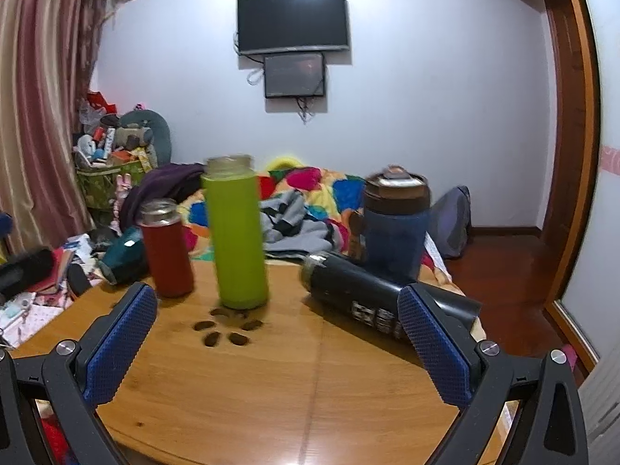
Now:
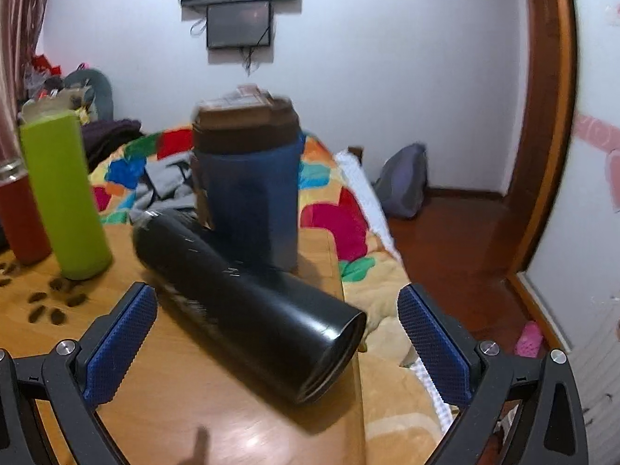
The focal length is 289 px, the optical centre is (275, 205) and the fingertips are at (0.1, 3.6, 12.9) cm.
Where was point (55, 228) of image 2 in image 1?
[229, 267]
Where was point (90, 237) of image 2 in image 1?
[260, 273]
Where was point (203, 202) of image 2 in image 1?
[357, 246]
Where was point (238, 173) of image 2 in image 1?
[402, 228]
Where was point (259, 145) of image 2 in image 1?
[416, 209]
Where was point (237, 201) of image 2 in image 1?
[395, 245]
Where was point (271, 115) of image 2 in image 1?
[424, 191]
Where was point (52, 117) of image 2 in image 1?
[241, 174]
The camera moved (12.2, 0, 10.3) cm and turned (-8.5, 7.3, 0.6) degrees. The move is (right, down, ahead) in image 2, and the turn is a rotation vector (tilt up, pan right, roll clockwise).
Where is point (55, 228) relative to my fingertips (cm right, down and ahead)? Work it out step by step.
Match in image 1: (229, 267)
Lens distortion: too large to triangulate
Depth by eye ≈ 21.7 cm
Right of the camera ≈ -21.1 cm
Down from the camera ≈ 2.1 cm
Offset = (right, down, depth) − fingertips = (-21.1, 2.1, 21.7) − (0.1, 3.6, 12.9) = (-21.2, -1.5, 8.8) cm
Between the fingers? no
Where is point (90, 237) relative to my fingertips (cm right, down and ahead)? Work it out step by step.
Match in image 1: (260, 273)
Lens distortion: too large to triangulate
Depth by eye ≈ 23.9 cm
Right of the camera ≈ -18.1 cm
Down from the camera ≈ 3.1 cm
Offset = (right, down, depth) − fingertips = (-18.1, 3.1, 23.9) − (0.1, 3.6, 12.9) = (-18.2, -0.5, 11.0) cm
Between the fingers? no
